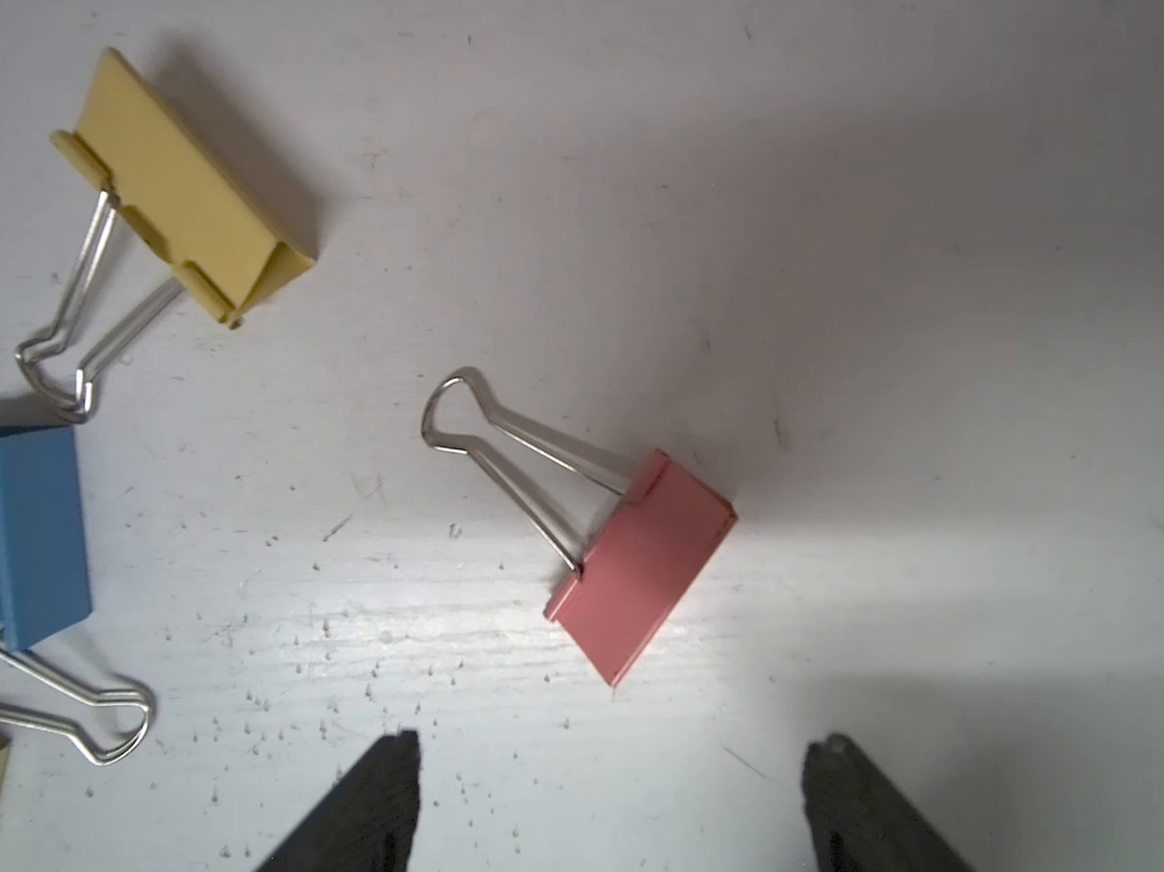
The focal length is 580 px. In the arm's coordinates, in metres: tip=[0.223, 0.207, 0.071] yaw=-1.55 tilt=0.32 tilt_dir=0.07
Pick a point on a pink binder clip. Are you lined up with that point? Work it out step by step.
Pink binder clip: at (671, 520)
Spot straight below the gripper: (615, 621)
Error right in the image: about 0.013 m
Error up in the image: about 0.024 m
Image right, in the arm's axes = (cos(yaw), sin(yaw)) = (cos(-1.55), sin(-1.55)) = (0.021, -1.000)
Image up, in the arm's axes = (-sin(yaw), cos(yaw)) = (1.000, 0.021)
Move = error right * image right + error up * image up = 0.013 * (0.021, -1.000) + 0.024 * (1.000, 0.021) = (0.024, -0.012) m
New position = tip + move = (0.223, 0.207) + (0.024, -0.012) = (0.247, 0.195) m
Length of the move = sqrt(0.024^2 + (-0.012)^2) = 0.027 m
Lined up (within 0.02 m)? 0.027 >= 0.02, so no
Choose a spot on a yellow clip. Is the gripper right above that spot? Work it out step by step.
Yellow clip: at (130, 147)
Spot straight below the gripper: (615, 621)
Error right in the image: about -0.109 m
Error up in the image: about 0.103 m
Image right, in the arm's axes = (cos(yaw), sin(yaw)) = (cos(-1.55), sin(-1.55)) = (0.021, -1.000)
Image up, in the arm's axes = (-sin(yaw), cos(yaw)) = (1.000, 0.021)
Move = error right * image right + error up * image up = -0.109 * (0.021, -1.000) + 0.103 * (1.000, 0.021) = (0.101, 0.111) m
New position = tip + move = (0.223, 0.207) + (0.101, 0.111) = (0.324, 0.318) m
Length of the move = sqrt(0.101^2 + 0.111^2) = 0.150 m
Lined up (within 0.02 m)? 0.150 >= 0.02, so no
